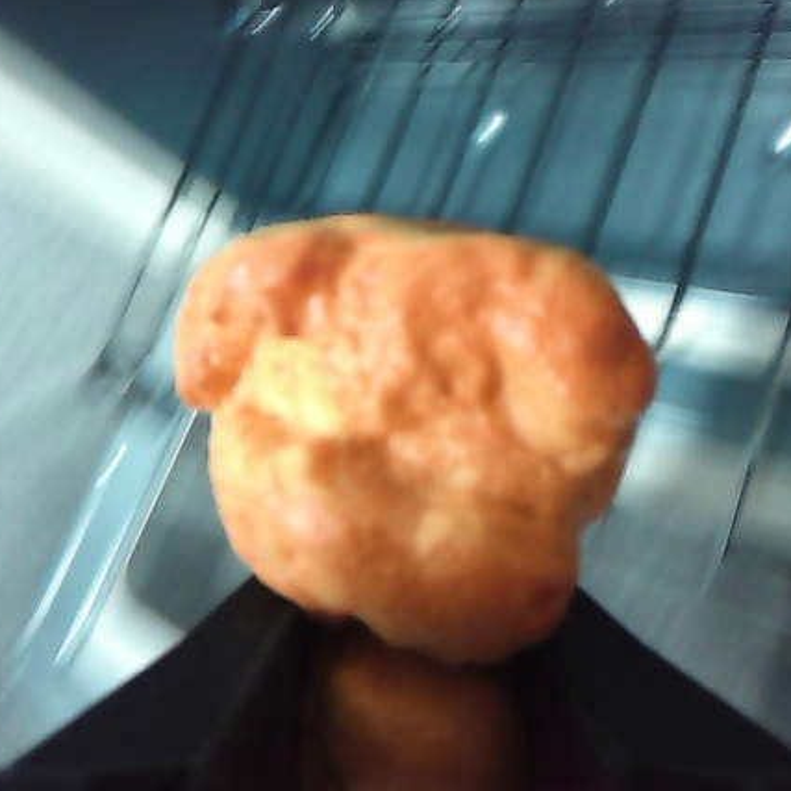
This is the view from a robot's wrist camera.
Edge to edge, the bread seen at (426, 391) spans 48 millimetres.
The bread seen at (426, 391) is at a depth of 80 millimetres.
